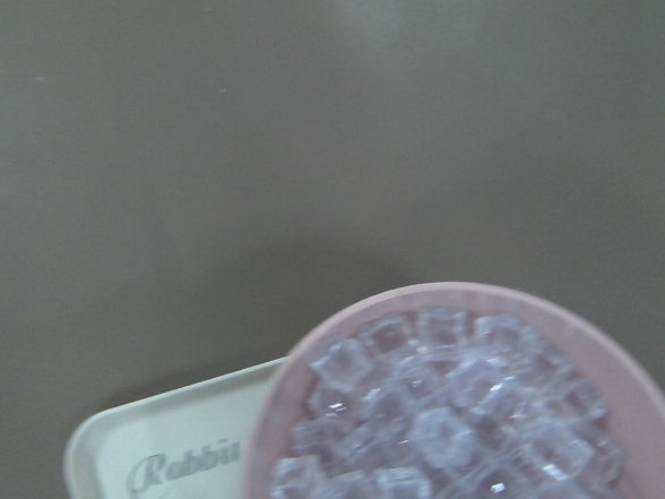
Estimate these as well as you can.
In this picture, how far from the camera is the spot at pixel (218, 343)?

Estimated at 319 millimeters.

what is distance of the spot at pixel (206, 373) to the camera

It's roughly 317 millimeters from the lens.

How far into the scene is the spot at pixel (173, 103), counting from the camera?

Roughly 338 millimeters.

Does the gap between the lens and the spot at pixel (59, 291) exceed 100 millimeters? Yes or no?

Yes.

Guess how far the spot at pixel (124, 265) is from the lens.

The spot at pixel (124, 265) sits about 325 millimeters away.

Measure the spot at pixel (218, 343) to the spot at pixel (166, 327), straight line.

34 millimeters or so.

What's the depth to the spot at pixel (166, 327)?

321 millimeters, roughly.

